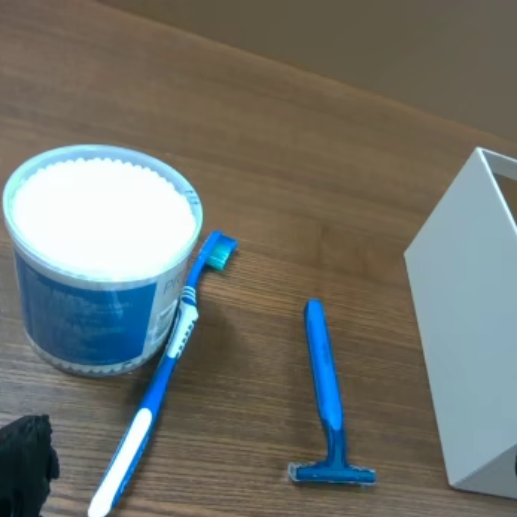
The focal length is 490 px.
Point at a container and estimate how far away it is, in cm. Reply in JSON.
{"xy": [97, 321], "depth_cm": 20.1}
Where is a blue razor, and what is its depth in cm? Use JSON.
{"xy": [332, 471], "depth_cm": 23.4}
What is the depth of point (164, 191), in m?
0.224
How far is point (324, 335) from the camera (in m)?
0.285
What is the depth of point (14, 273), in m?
0.260
